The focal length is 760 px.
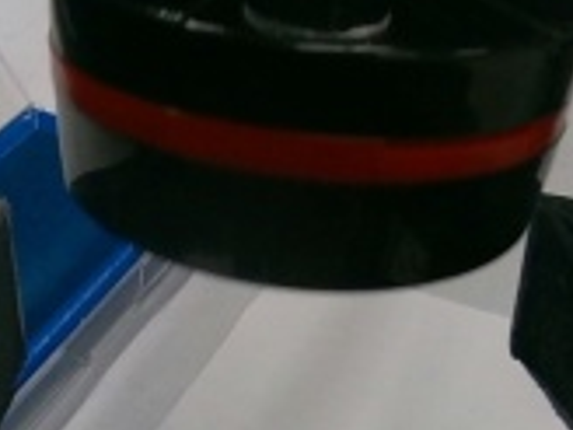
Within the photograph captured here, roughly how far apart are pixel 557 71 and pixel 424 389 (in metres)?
0.132

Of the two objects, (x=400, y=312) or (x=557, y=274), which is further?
(x=400, y=312)

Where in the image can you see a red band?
(312, 141)

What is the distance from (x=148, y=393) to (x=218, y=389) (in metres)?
0.019

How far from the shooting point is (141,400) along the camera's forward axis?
19.5 centimetres

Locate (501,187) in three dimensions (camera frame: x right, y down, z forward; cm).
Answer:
(2.1, -0.3, 7.9)

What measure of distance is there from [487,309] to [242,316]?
0.225 ft

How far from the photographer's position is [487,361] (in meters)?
0.200

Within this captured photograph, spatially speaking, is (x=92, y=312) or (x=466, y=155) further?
(x=92, y=312)

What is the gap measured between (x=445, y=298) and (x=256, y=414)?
6.5cm

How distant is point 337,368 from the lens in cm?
20.0

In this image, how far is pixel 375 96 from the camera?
0.068m

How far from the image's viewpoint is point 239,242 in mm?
76

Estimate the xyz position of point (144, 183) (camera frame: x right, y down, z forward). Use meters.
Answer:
(-0.014, -0.003, 0.077)

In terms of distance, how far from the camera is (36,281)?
21.3cm

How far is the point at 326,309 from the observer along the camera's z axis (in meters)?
0.217

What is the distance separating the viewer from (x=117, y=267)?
0.704 feet

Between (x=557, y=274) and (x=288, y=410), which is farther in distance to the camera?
(x=288, y=410)
